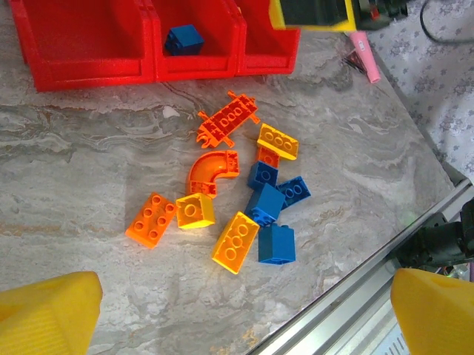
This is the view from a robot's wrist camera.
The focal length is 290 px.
If y increases upward from the bottom of the image, is the y of the yellow brick near (274, 140) minus the y of the yellow lego near (234, 243) positive or negative?
A. negative
B. positive
Answer: B
If y increases upward from the bottom of the image, is the y of the yellow lego near (234, 243) minus the y of the yellow brick near (274, 140) negative or positive?
A. negative
B. positive
Answer: A
